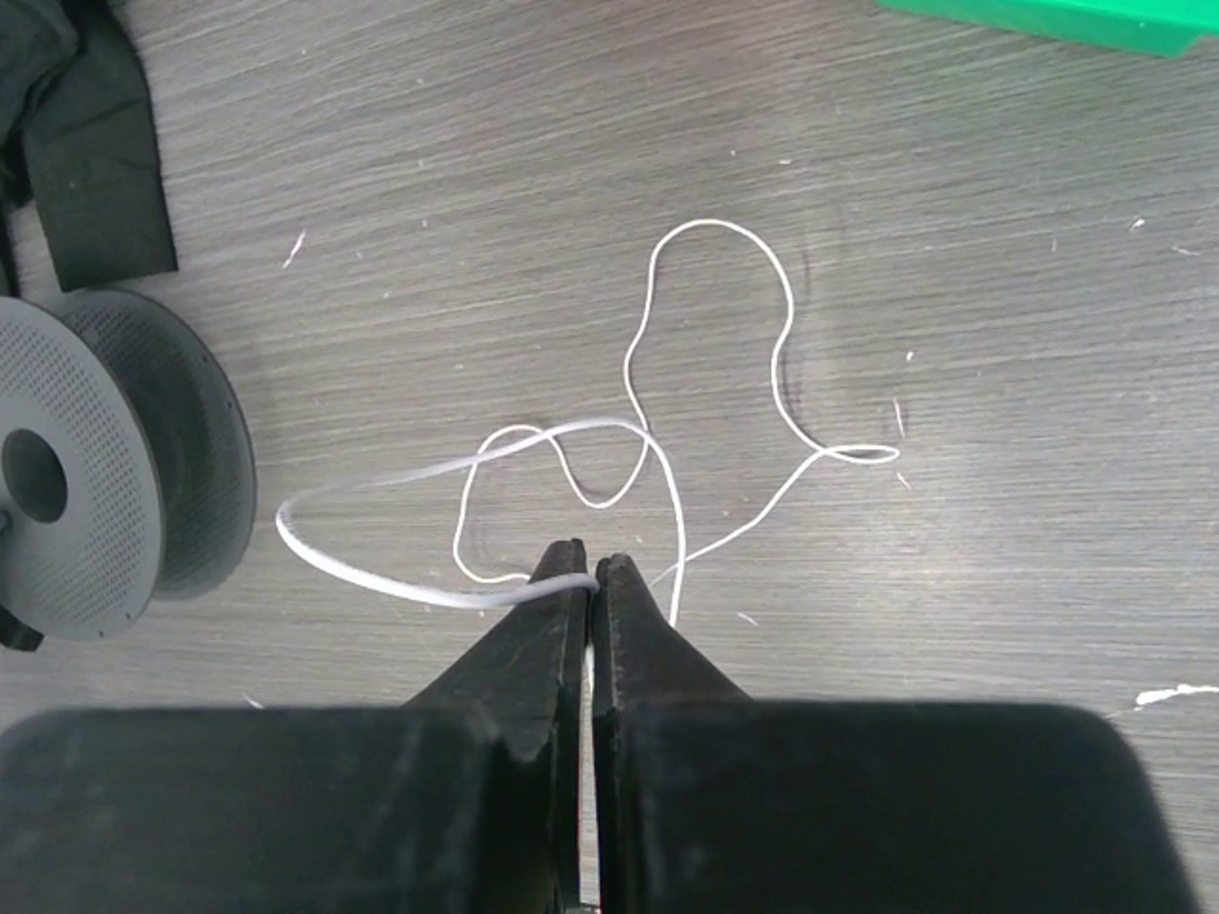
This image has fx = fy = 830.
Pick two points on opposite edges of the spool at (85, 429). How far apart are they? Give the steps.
Physical size ≈ 20.9 cm
Edges: (76, 293), (100, 636)
Apparent size = √((100 - 76)² + (636 - 293)²) = 344 px
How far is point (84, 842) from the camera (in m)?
0.031
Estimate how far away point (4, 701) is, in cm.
65.1
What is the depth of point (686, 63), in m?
0.332
